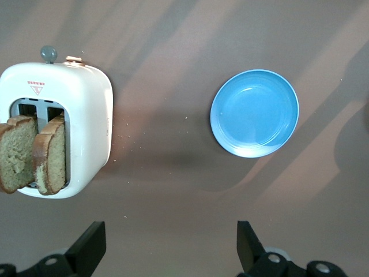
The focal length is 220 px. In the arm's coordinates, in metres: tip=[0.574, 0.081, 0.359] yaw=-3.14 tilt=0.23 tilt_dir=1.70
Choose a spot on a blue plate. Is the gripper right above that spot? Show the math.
Blue plate: pixel (255, 114)
Going straight down, the gripper lands at: (177, 118)
Error right in the image ≈ 0.181 m
Error up in the image ≈ 0.005 m
Image right, in the arm's axes = (cos(yaw), sin(yaw)) = (cos(-3.14), sin(-3.14)) = (-1.000, -0.002)
Image up, in the arm's axes = (-sin(yaw), cos(yaw)) = (0.002, -1.000)
Move = error right · image right + error up · image up = 0.181 · (-1.000, -0.002) + 0.005 · (0.002, -1.000) = (-0.181, -0.005) m
Goal = tip + move = (0.574, 0.081) + (-0.181, -0.005) = (0.393, 0.076) m
Distance to move = √((-0.181)² + (-0.005)²) = 0.181 m
Lined up (within 0.02 m)? 0.181 ≥ 0.02, so no
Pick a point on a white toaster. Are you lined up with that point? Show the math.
White toaster: pixel (86, 110)
Going straight down, the gripper lands at: (177, 118)
Error right in the image ≈ -0.139 m
Error up in the image ≈ 0.048 m
Image right, in the arm's axes = (cos(yaw), sin(yaw)) = (cos(-3.14), sin(-3.14)) = (-1.000, -0.002)
Image up, in the arm's axes = (-sin(yaw), cos(yaw)) = (0.002, -1.000)
Move = error right · image right + error up · image up = -0.139 · (-1.000, -0.002) + 0.048 · (0.002, -1.000) = (0.139, -0.048) m
Goal = tip + move = (0.574, 0.081) + (0.139, -0.048) = (0.713, 0.033) m
Distance to move = √(0.139² + (-0.048)²) = 0.147 m
Lined up (within 0.02 m)? 0.147 ≥ 0.02, so no
